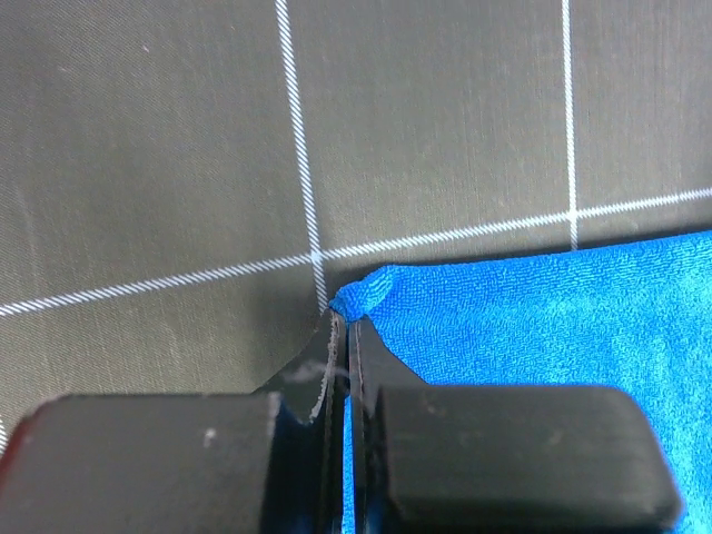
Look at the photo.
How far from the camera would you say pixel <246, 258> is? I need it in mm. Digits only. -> 143
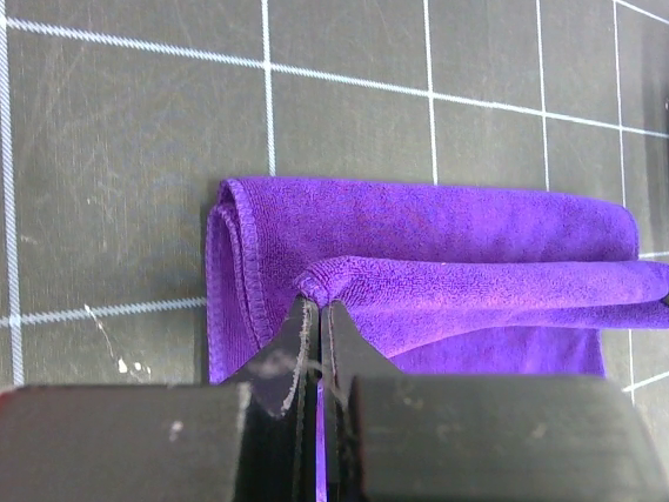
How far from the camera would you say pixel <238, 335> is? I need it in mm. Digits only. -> 190
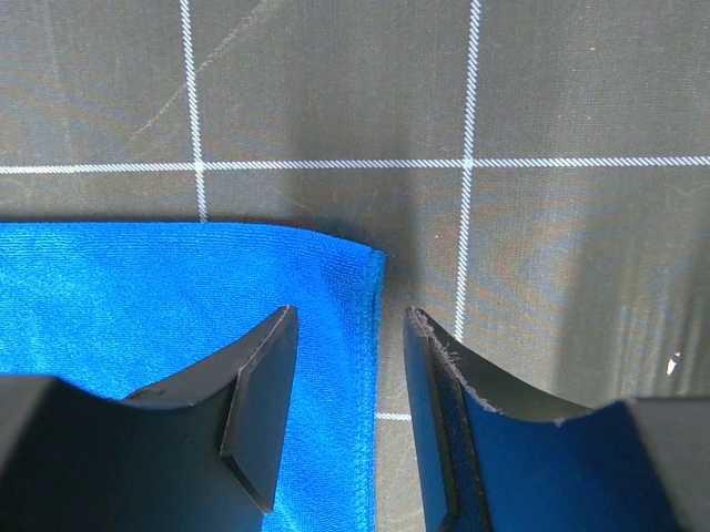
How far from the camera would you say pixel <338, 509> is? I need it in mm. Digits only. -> 194
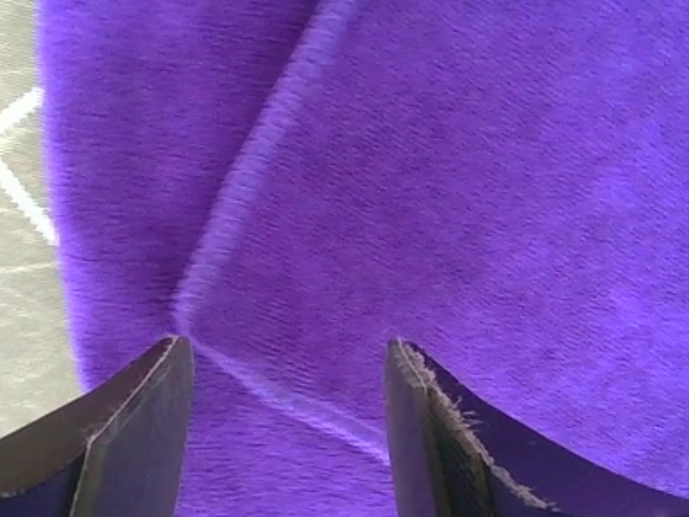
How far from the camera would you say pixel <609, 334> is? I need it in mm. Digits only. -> 180
